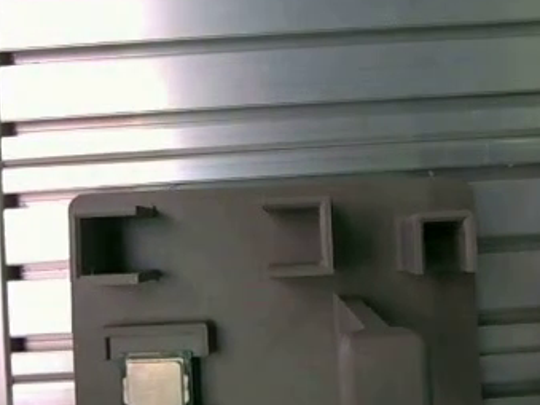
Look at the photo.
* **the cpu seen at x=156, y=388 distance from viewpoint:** 328 mm
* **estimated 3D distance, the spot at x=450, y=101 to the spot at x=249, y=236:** 134 mm
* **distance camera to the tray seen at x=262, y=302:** 342 mm
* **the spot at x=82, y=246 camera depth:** 312 mm
